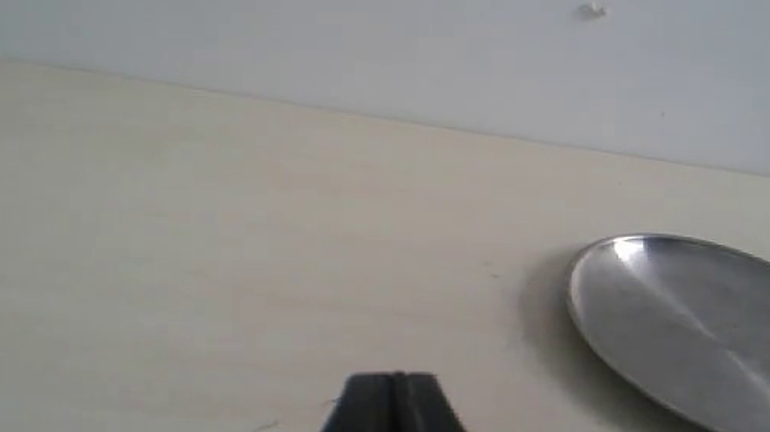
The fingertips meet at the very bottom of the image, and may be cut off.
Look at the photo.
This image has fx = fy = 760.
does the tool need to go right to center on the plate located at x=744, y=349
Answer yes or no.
yes
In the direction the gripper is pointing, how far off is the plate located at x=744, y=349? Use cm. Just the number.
31.9
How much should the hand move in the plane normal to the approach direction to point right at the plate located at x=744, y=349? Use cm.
right: 21.9, down: 16.7
